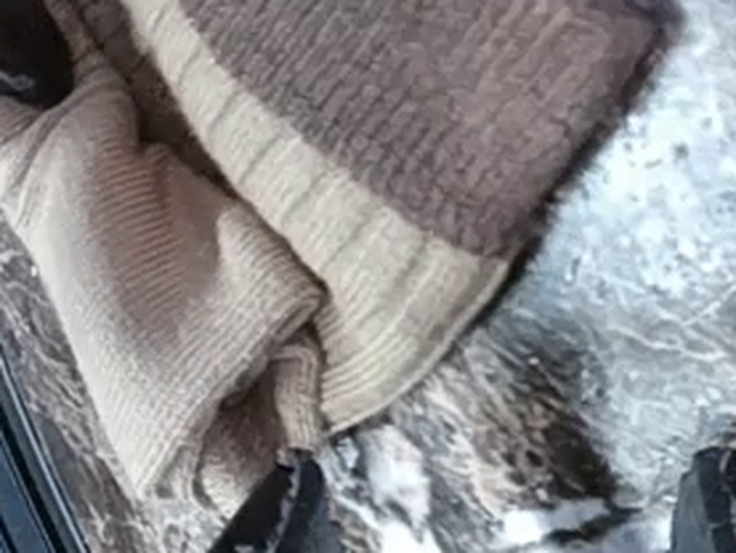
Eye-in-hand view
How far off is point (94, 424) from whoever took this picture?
Around 16.9 centimeters
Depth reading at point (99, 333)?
Around 10.9 centimeters
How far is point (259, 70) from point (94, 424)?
Around 9.7 centimeters
